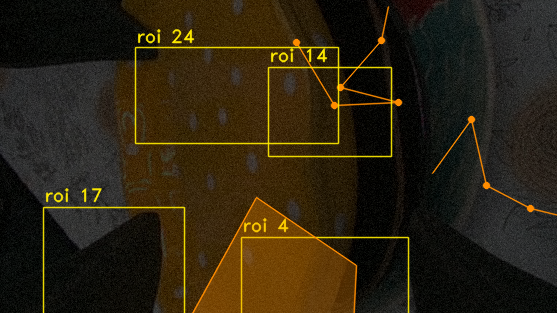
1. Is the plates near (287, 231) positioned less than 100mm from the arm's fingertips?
yes
